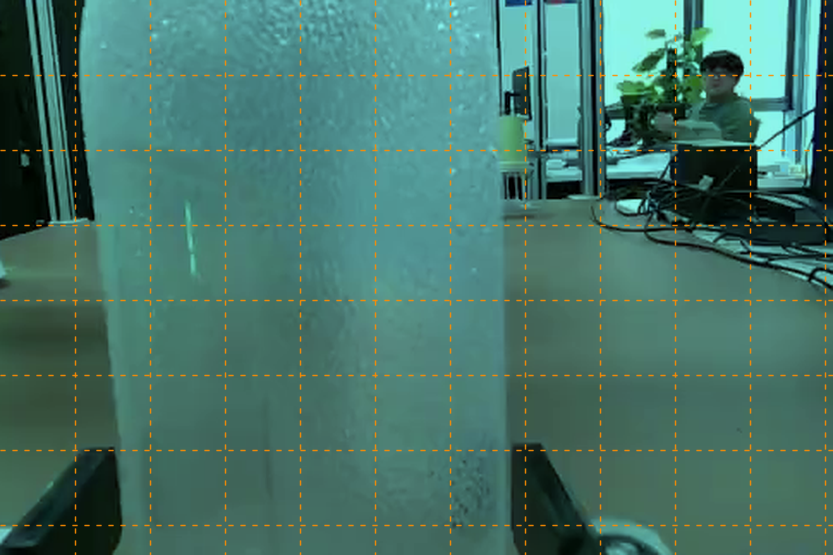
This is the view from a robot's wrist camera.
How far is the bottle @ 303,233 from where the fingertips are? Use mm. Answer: Approx. 64 millimetres.
